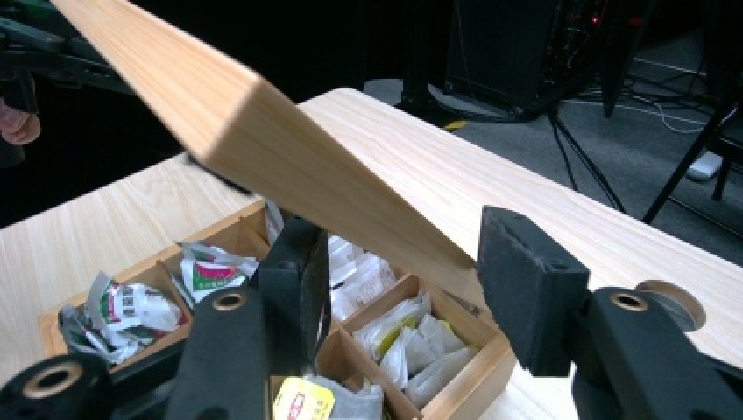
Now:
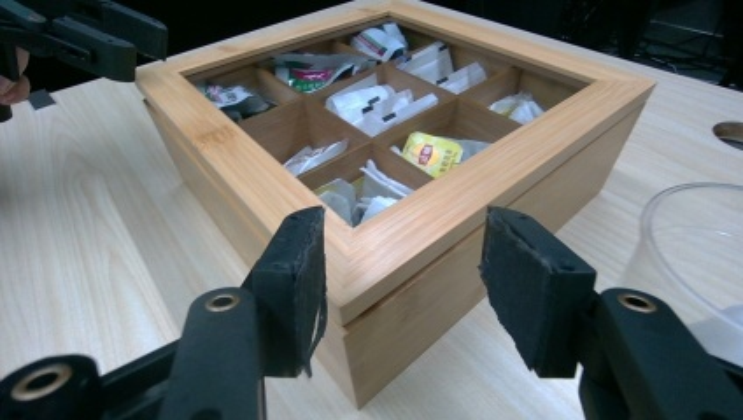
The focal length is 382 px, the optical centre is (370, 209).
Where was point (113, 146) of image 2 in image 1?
[39, 311]
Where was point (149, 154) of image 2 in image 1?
hidden
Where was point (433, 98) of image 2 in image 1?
hidden
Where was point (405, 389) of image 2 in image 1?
out of view
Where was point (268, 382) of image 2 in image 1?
out of view
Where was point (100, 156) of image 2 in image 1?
[23, 326]
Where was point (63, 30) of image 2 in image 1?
moved
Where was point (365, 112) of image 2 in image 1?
hidden
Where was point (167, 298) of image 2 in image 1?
out of view
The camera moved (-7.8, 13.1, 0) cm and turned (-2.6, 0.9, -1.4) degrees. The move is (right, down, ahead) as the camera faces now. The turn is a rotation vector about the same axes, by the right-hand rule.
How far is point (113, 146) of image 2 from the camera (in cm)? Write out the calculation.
Same point in image 1: (39, 311)
Lens distortion: small
With the camera's turn undone = (39, 311) rotated by (2.6, -0.9, 1.4) degrees = (30, 286)
Shift in y = 286 - 146 = 140 px
Pixels from centre = 286 - 209 = 77 px
Depth = (focal length * move down - pixels from centre * move ahead) / shift = (382 * 13.1 - 77 * 0) / 140 = (5004.2 - 0) / 140 = 5004.2 / 140 = 35.7 cm
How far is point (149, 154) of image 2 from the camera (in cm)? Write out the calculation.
Same point in image 1: hidden, so can't triangulate
Depth ≈ 33.9 cm
